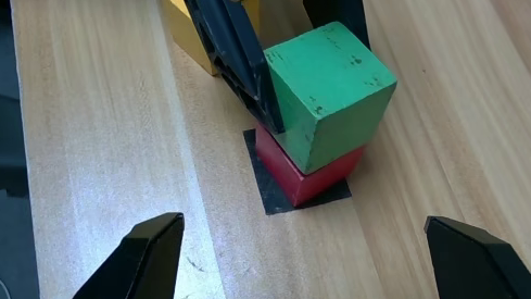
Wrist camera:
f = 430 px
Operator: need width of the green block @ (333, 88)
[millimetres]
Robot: roughly 45 mm
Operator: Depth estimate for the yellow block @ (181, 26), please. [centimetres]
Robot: Estimated at 24.2 cm.
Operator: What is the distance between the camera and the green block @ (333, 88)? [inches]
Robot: Close to 6.5 in.
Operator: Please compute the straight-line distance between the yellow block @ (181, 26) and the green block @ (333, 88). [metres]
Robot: About 0.121 m.
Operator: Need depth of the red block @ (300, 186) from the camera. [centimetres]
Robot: The red block @ (300, 186) sits about 20.6 cm away.
